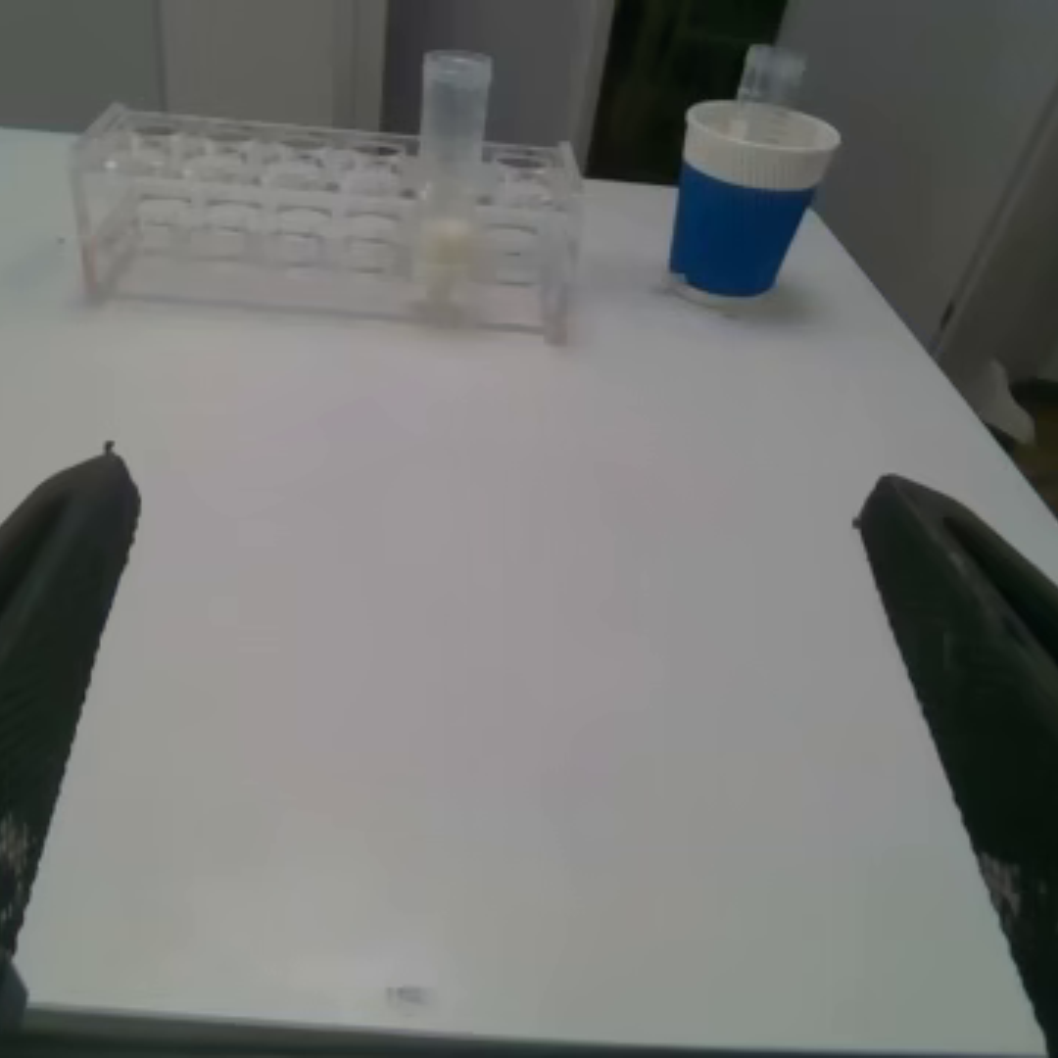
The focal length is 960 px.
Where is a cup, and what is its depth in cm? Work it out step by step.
Location: (756, 157)
Opposite edges: (741, 296), (766, 106)
Span in pixels = √((766 - 741)² + (296 - 106)²) = 192 px
Actual span ≈ 9.6 cm
Distance from the camera = focal length × actual span / span in pixels = 960 × 9.6 / 192 = 48.0 cm
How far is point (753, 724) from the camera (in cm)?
29.8
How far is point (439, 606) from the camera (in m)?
0.33
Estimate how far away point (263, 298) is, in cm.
48.0
